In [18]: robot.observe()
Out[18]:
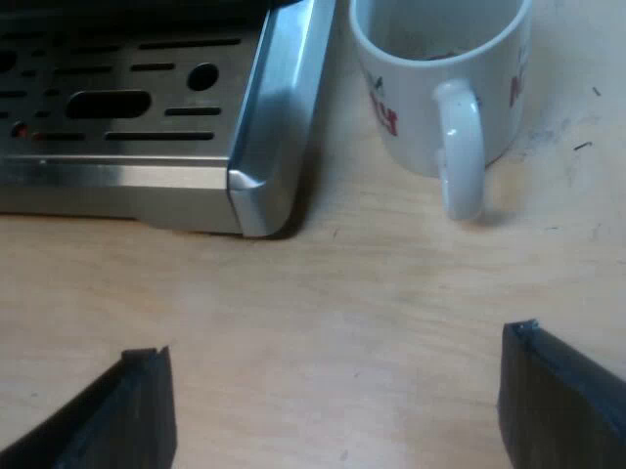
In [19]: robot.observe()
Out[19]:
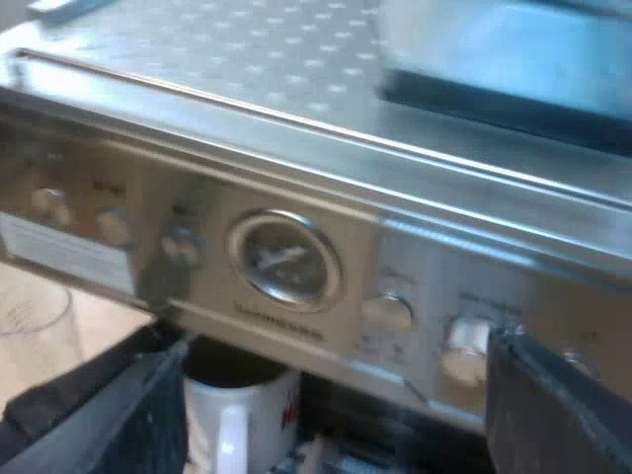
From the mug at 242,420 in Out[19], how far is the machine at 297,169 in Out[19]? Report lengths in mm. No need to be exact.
191mm

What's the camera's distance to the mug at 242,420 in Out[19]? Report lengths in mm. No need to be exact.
344mm

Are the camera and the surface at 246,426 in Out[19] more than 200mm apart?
yes

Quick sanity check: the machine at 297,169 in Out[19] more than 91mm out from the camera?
yes

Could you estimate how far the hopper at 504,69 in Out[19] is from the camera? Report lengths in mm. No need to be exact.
224mm

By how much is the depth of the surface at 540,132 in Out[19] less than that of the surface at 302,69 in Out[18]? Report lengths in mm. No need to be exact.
106mm

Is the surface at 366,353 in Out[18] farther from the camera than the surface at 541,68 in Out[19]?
yes

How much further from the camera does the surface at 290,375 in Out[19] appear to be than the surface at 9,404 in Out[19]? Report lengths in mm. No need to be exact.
101mm

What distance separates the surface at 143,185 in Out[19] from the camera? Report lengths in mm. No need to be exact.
230mm

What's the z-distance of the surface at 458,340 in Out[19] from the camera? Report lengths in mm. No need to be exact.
213mm

